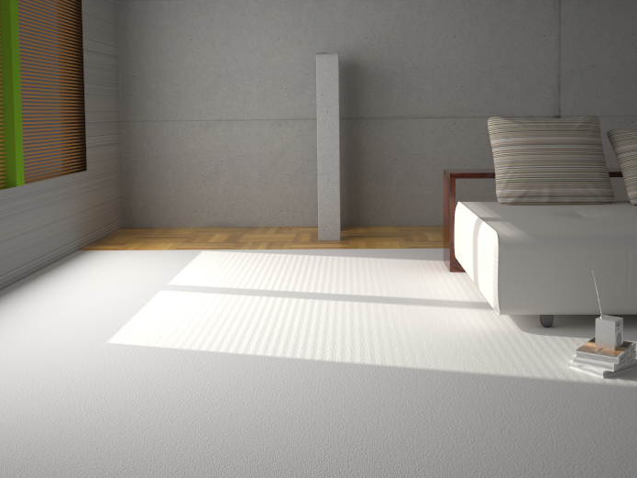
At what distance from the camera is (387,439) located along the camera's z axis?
295 centimetres

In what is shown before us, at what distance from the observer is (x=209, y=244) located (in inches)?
285

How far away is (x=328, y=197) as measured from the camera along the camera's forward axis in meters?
7.29

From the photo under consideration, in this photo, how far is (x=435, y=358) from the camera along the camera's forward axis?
3.88 metres

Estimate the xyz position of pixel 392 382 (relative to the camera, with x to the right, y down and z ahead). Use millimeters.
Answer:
(320, 612, 3559)

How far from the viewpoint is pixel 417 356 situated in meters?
3.91

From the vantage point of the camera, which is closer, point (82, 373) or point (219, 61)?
point (82, 373)

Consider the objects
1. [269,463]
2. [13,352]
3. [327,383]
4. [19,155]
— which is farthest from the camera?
[19,155]

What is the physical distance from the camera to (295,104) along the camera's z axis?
26.6 ft

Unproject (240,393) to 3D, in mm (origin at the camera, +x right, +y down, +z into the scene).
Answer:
(-324, 637, 3448)

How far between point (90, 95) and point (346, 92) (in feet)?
8.19

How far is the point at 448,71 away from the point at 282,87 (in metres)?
1.67

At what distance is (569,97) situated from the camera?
7997mm

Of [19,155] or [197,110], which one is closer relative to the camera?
[19,155]

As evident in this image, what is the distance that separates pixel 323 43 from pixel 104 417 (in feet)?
18.2

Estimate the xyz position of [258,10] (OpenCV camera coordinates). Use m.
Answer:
(-0.60, -2.29, 7.97)

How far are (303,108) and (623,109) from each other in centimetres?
320

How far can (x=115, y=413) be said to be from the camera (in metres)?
3.24

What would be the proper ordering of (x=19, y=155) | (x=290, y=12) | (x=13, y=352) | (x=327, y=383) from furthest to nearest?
(x=290, y=12) → (x=19, y=155) → (x=13, y=352) → (x=327, y=383)

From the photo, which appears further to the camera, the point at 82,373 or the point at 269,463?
the point at 82,373

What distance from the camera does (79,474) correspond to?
2711 millimetres

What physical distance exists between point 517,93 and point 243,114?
277cm

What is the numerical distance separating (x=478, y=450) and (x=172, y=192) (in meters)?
5.93
